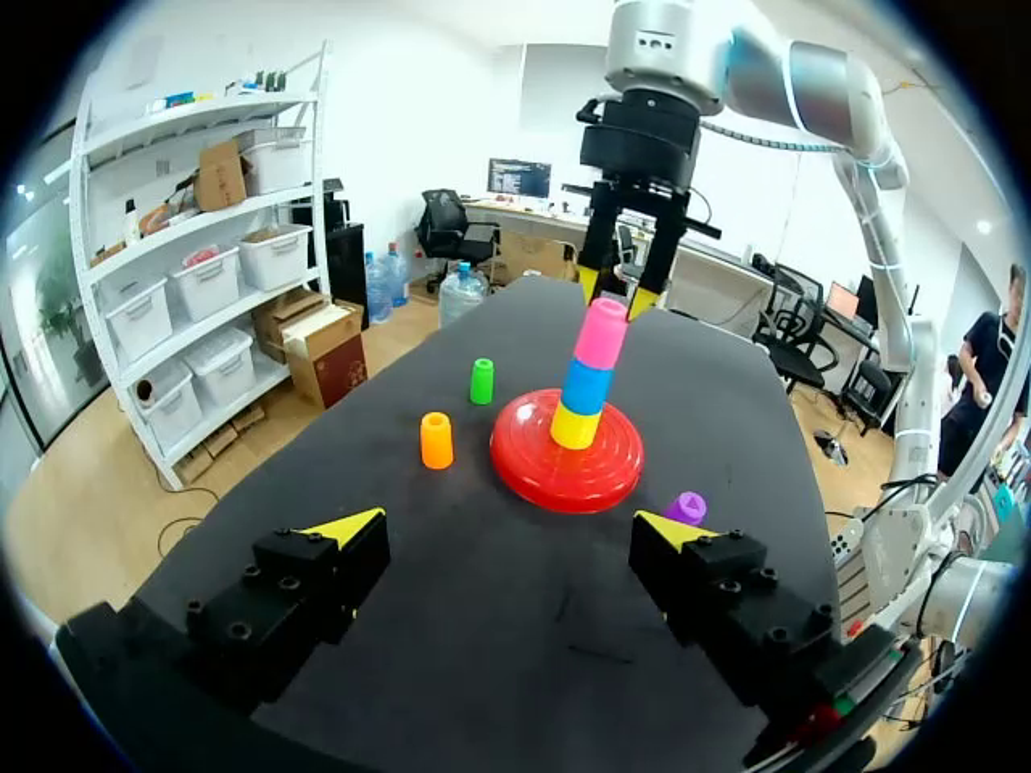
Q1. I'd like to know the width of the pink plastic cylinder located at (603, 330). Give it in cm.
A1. 4

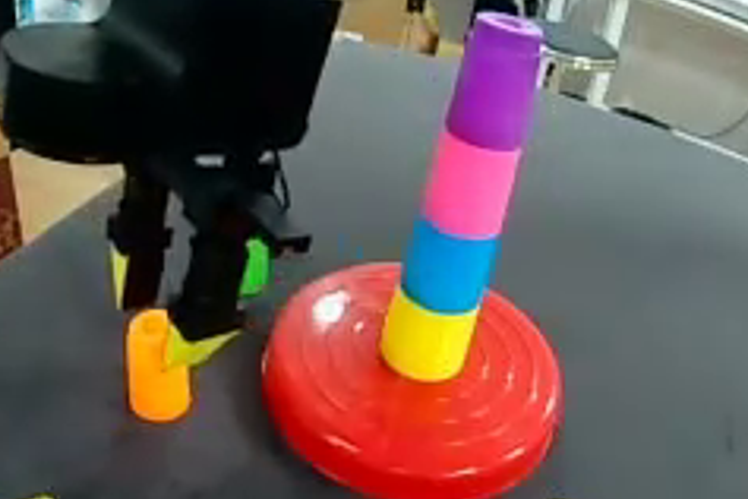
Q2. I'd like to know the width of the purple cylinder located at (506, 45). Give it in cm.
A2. 3

